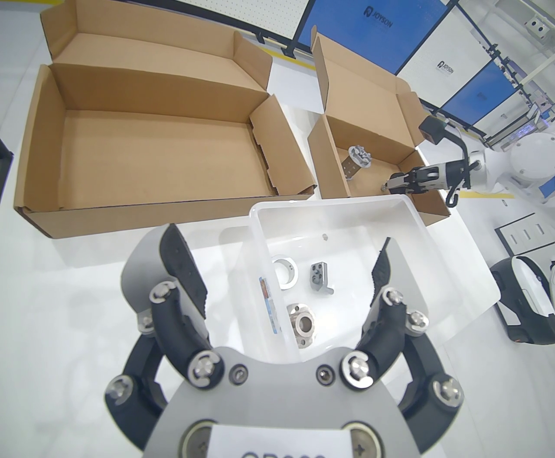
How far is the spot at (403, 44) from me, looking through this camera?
~2.129 meters
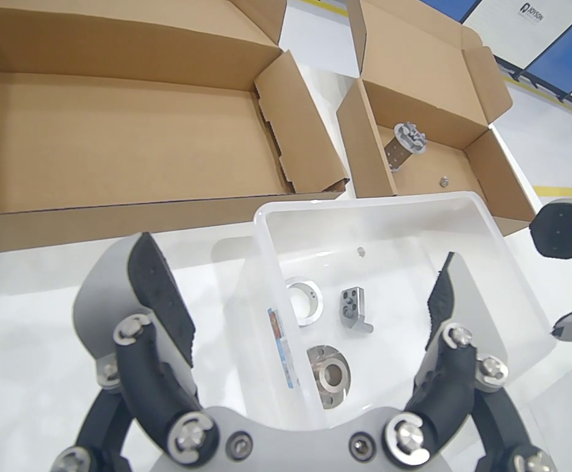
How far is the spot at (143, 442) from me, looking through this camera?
~0.209 meters
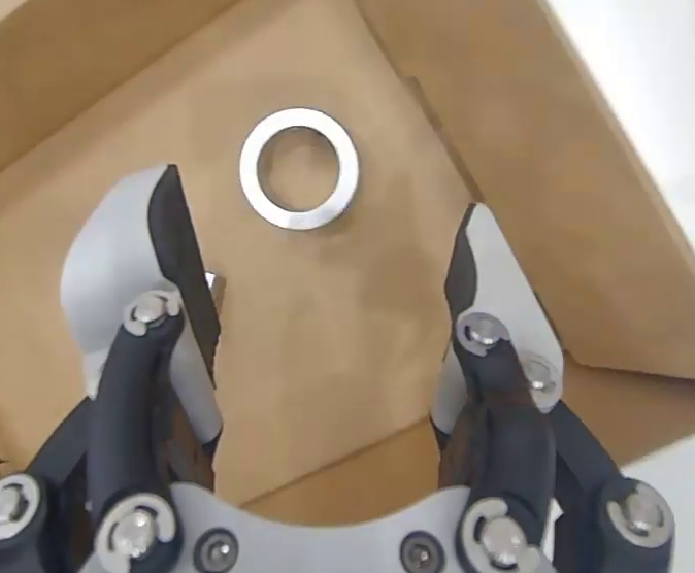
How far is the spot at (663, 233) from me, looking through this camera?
~0.138 meters
